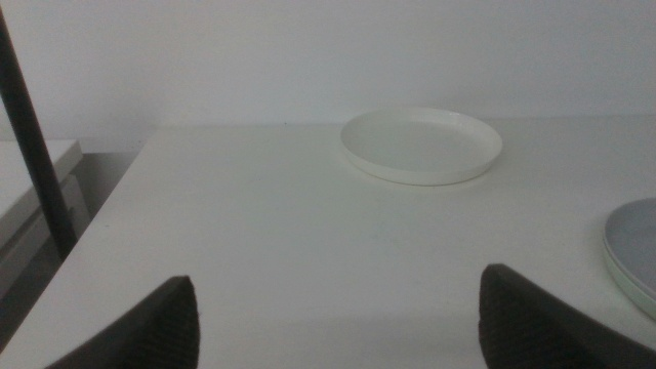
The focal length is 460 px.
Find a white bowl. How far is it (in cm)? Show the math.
Pixel: (421, 146)
Edge pixels: (343, 147), (502, 147)
Size in pixels = 502 - 343 = 159 px
Real size ~ 18.0 cm
Distance from the camera = focal length * real size / size in pixels = 460 * 18.0 / 159 = 52.1 cm
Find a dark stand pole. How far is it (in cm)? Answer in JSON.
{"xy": [31, 133], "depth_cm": 39.8}
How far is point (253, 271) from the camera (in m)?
0.374
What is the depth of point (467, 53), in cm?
59.7
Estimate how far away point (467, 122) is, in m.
0.587
